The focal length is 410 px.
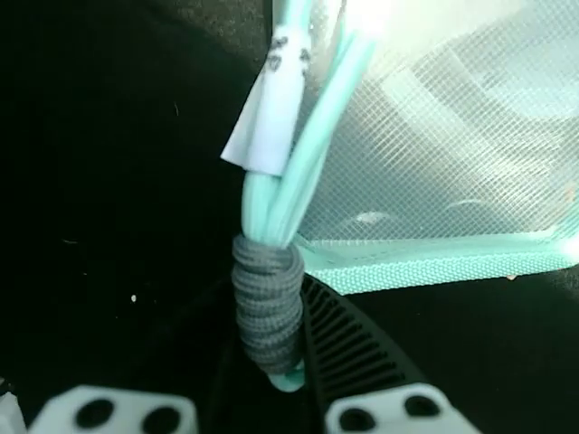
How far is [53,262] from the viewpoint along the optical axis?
0.630ft

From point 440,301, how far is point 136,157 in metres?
0.15

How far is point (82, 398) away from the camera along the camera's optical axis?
73 millimetres

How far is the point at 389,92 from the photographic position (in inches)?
6.08

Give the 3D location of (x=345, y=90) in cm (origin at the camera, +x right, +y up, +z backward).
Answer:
(1.4, 3.9, -12.4)

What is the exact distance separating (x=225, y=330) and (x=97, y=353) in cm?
15.3

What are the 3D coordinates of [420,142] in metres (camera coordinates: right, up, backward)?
(0.048, 0.030, -0.162)

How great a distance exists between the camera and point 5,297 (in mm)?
202

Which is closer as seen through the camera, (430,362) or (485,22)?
(485,22)

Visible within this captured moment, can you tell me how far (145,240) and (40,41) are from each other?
88 millimetres

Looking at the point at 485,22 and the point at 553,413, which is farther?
the point at 553,413

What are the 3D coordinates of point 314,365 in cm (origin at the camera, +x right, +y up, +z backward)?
(0.3, -3.3, -9.1)

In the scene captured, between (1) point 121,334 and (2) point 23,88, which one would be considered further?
(1) point 121,334

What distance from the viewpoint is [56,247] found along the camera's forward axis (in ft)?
0.62

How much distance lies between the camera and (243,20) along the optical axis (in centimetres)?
14.9

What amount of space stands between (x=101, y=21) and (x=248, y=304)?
0.12 metres

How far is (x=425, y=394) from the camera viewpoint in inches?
3.09

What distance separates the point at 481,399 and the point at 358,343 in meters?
0.17

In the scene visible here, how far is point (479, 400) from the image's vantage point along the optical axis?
230mm

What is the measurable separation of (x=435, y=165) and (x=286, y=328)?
0.320 feet

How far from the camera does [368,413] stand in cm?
7.5
